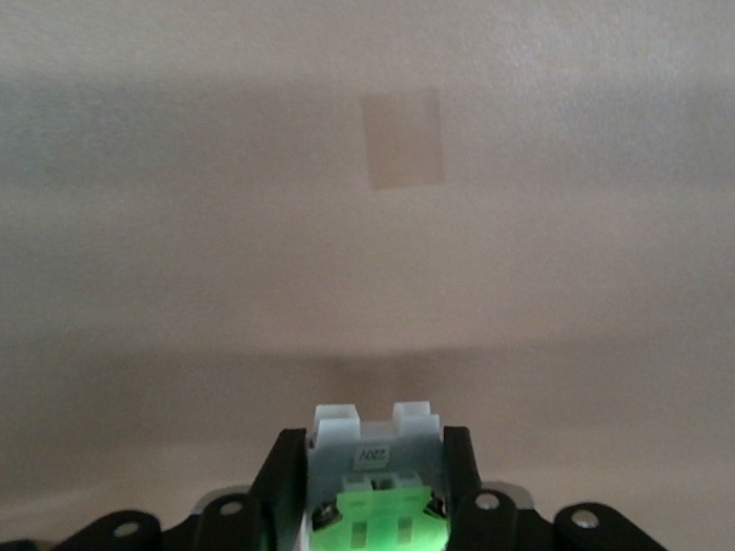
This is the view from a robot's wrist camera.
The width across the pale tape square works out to 2.4 cm.
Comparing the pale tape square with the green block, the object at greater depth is the pale tape square.
